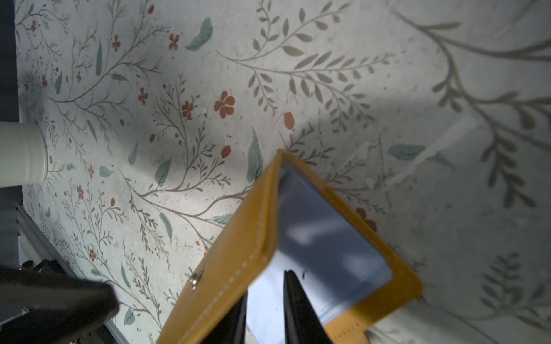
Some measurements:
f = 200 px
I want to know how far the surface at column 103, row 54 is from the surface at column 265, row 279. Use meters. -> 0.251 meters.
farther from camera: the surface at column 391, row 156 or the surface at column 265, row 279? -> The surface at column 265, row 279.
Could you work out the distance between the surface at column 452, row 283 and the surface at column 394, row 134? Use meters. -> 0.064 meters.
the depth at the surface at column 452, row 283? Use meters. -> 0.088 meters.
Can you tell me whether the surface at column 103, row 54 or the surface at column 461, row 221 is closer to the camera? -> The surface at column 461, row 221.
Where along the depth axis is the surface at column 346, row 151, counting from the camera? Use meters. -> 0.101 meters.
How far back from the lens is the surface at column 394, row 134? Use meters. -> 0.092 meters.
